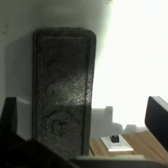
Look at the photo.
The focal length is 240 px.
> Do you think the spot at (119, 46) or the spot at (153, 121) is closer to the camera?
The spot at (153, 121).
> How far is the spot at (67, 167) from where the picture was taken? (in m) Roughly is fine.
0.08m.
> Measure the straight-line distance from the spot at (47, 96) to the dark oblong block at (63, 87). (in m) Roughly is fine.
0.02m.
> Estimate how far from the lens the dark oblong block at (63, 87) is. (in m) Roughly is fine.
0.22m.
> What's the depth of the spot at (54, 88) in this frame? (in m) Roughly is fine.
0.22m.
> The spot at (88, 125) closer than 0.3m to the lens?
Yes.
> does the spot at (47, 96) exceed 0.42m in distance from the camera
No.
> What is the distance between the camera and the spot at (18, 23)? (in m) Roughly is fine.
0.21m.
